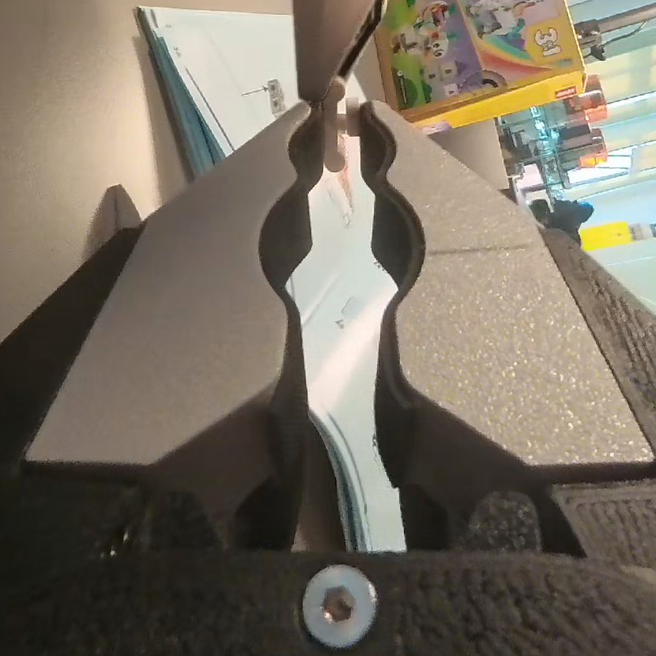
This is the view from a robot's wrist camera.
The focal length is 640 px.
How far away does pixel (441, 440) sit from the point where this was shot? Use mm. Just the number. 74
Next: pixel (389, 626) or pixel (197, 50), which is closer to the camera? pixel (389, 626)
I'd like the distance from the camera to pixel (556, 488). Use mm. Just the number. 68
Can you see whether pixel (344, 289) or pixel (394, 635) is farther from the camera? pixel (344, 289)
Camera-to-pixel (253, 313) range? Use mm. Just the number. 84
